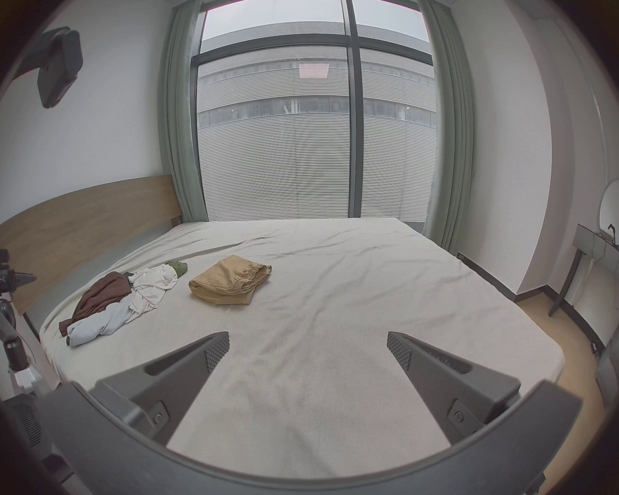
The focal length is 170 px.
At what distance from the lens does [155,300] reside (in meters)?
0.449

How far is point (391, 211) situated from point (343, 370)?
1.393 meters

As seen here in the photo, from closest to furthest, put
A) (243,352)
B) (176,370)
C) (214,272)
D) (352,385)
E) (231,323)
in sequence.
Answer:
(176,370)
(352,385)
(243,352)
(231,323)
(214,272)

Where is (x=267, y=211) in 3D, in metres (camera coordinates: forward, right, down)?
(1.482, -0.371, -0.321)

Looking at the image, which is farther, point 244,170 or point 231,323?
point 244,170

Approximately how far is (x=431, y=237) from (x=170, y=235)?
216.7cm

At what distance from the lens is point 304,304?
47.9 centimetres

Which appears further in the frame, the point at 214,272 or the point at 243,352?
the point at 214,272

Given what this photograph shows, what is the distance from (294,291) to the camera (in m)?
0.533

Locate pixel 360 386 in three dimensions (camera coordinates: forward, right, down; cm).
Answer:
(25.9, 9.6, 26.0)

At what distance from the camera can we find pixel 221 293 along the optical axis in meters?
0.476

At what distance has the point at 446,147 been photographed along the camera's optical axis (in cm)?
104.4

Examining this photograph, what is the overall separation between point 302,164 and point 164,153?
125.7cm

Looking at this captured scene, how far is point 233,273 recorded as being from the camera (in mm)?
539

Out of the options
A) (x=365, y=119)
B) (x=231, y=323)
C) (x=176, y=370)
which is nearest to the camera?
(x=176, y=370)

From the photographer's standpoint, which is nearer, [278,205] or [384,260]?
[384,260]

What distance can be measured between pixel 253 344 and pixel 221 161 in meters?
1.535

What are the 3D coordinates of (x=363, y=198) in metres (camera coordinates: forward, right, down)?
(1.370, 0.454, -0.412)

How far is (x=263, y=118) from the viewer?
1205mm

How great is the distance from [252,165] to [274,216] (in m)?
0.493

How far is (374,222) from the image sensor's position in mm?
1236

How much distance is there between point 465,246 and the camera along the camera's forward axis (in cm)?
126.4

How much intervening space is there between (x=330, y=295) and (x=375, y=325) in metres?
0.167
